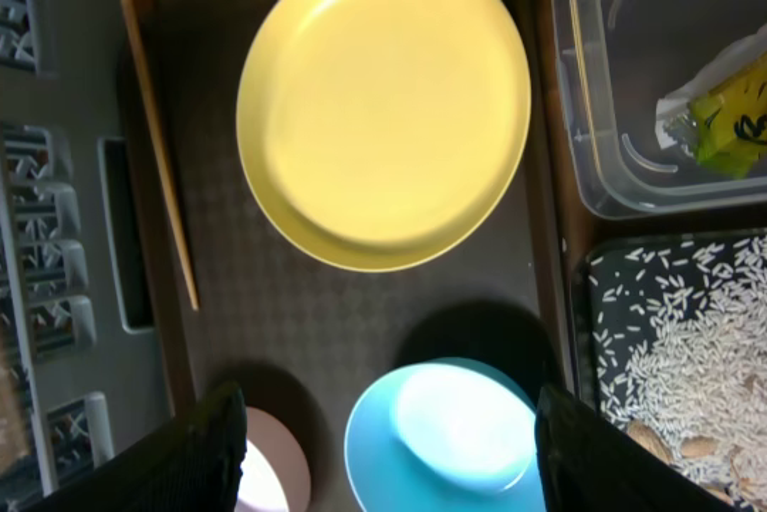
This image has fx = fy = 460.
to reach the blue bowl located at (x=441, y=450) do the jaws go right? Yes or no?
yes
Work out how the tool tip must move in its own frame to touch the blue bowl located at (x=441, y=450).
35mm right, 165mm down, 144mm forward
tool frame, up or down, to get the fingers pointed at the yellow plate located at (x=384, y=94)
up
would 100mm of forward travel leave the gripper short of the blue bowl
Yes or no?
yes
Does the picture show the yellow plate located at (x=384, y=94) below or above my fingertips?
above
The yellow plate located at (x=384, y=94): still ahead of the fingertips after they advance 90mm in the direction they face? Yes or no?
yes
